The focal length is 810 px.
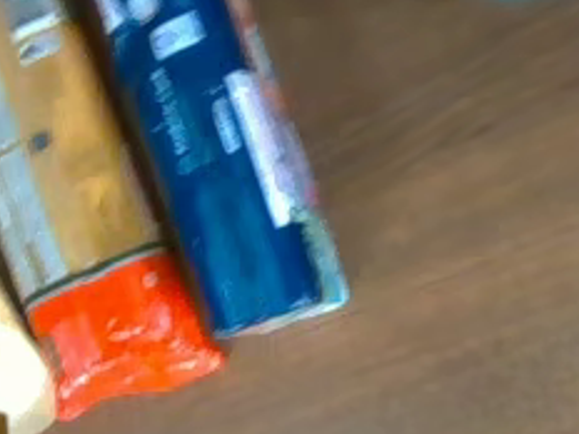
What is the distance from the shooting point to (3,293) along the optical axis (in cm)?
46.8

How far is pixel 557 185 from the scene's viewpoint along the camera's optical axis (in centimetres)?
40.0

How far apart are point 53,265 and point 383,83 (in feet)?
0.650

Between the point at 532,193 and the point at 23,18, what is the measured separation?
11.21 inches

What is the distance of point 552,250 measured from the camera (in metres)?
0.398

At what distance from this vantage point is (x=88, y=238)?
0.436 metres

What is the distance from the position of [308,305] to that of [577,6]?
202 millimetres

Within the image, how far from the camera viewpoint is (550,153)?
1.322ft

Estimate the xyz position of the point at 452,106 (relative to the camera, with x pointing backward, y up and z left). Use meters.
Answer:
(-0.418, 0.056, -0.084)

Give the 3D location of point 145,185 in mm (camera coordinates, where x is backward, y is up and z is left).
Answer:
(-463, 16, 79)

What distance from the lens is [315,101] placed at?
0.439m

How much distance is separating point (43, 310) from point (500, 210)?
0.246m

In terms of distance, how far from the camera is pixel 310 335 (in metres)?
0.427

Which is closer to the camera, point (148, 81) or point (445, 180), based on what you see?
point (148, 81)

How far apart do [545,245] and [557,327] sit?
0.137 ft

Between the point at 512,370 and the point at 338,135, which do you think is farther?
the point at 338,135

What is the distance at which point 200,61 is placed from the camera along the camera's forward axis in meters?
0.378

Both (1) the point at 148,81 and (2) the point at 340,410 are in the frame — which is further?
(2) the point at 340,410

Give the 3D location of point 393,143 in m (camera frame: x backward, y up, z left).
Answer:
(-0.425, 0.037, -0.054)

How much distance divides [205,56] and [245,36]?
0.202 ft

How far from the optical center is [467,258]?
40.9 centimetres
